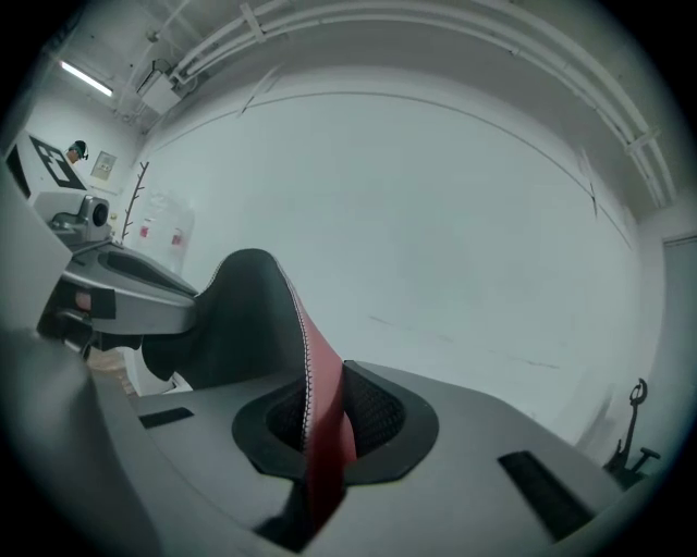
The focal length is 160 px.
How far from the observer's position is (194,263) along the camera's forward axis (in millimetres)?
697

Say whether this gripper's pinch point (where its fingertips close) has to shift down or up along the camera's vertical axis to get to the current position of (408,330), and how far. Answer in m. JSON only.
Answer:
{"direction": "down", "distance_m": 0.119}

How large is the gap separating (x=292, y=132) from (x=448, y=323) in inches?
43.90

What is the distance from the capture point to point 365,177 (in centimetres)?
58.4

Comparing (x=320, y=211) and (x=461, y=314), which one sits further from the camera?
(x=320, y=211)

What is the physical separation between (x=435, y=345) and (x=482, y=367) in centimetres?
22.0

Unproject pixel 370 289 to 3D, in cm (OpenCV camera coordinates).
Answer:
(7.9, 3.9, 54.6)

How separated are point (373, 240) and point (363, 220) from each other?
86mm

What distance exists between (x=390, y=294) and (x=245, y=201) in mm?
760

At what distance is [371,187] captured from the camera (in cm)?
57.7

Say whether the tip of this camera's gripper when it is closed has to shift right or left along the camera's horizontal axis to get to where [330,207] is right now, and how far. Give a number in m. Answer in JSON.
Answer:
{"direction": "left", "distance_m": 0.057}

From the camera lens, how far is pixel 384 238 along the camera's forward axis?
0.554 m

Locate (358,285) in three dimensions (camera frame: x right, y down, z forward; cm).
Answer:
(3.9, 2.4, 55.3)

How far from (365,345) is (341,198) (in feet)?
1.776

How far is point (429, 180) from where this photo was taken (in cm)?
54.7

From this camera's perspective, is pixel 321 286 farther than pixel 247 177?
No

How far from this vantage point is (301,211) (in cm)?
61.1

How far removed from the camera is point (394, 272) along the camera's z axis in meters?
0.539

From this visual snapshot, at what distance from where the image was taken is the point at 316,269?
0.580 m

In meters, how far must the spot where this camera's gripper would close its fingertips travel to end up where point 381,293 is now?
0.449

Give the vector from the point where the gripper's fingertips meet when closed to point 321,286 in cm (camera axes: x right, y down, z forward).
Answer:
(-8.3, -2.4, 46.5)

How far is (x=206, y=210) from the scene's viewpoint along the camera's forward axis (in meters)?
0.713

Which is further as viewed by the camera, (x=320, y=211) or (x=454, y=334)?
(x=320, y=211)

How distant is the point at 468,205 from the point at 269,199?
2.682 feet

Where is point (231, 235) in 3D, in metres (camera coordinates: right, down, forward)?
(-0.539, -0.200, 0.661)
